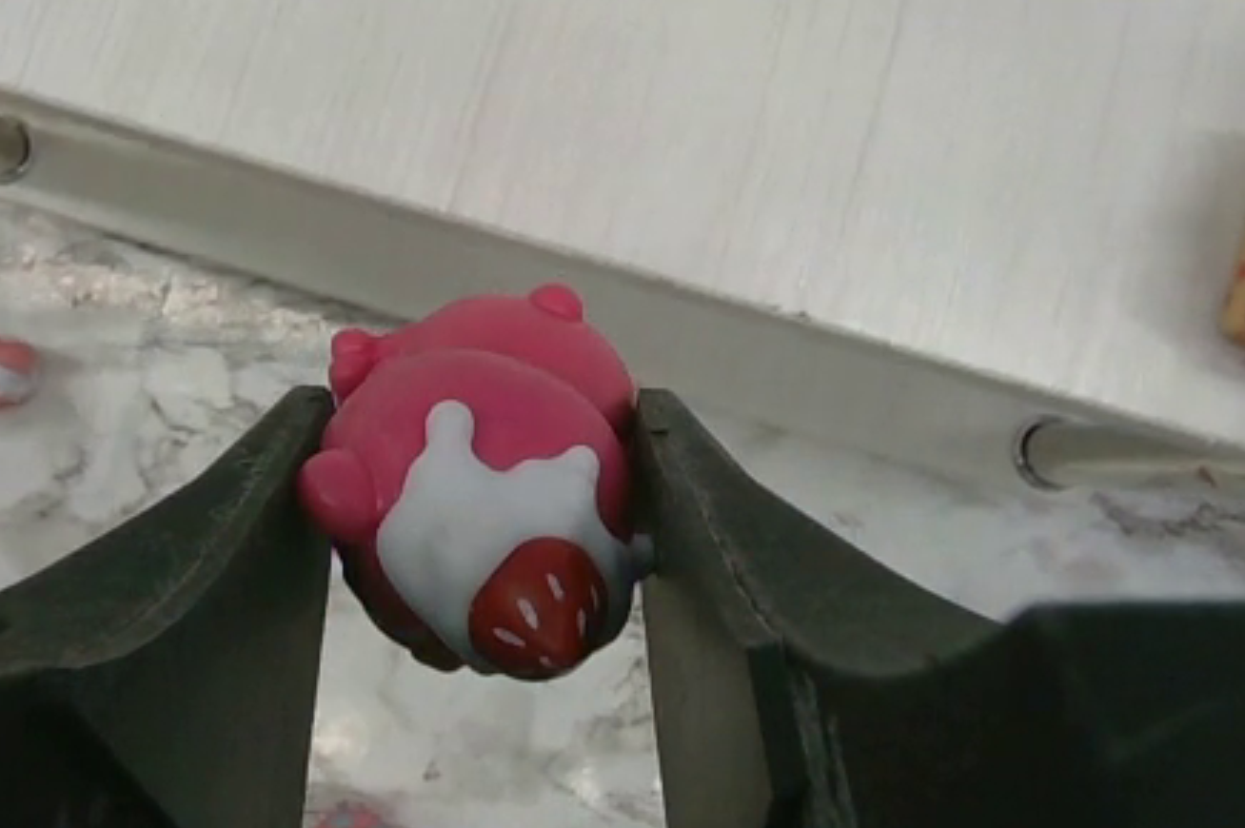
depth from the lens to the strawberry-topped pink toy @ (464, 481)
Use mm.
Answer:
113 millimeters
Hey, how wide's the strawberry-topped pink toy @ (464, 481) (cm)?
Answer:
3.4 centimeters
